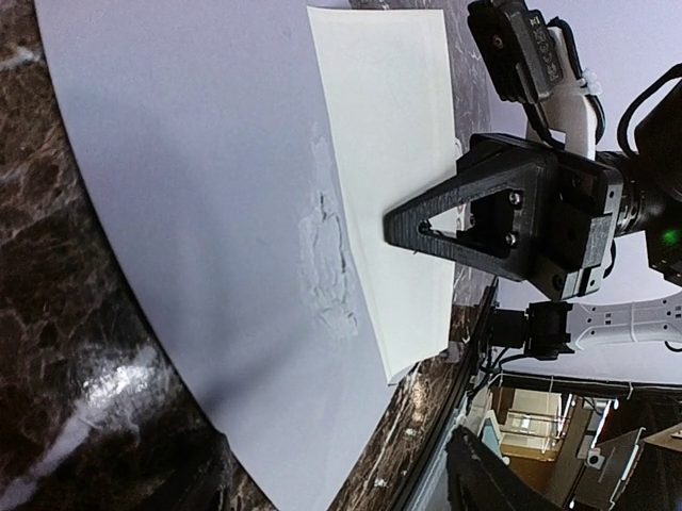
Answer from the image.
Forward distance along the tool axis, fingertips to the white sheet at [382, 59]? Around 3.8 inches to go.
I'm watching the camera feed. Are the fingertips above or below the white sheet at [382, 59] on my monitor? The fingertips appear below the white sheet at [382, 59] in the frame.
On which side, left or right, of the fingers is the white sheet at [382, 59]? The answer is right.
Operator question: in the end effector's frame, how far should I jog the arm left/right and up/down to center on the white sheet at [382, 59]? Move 0.7 inches right and 4.2 inches up.
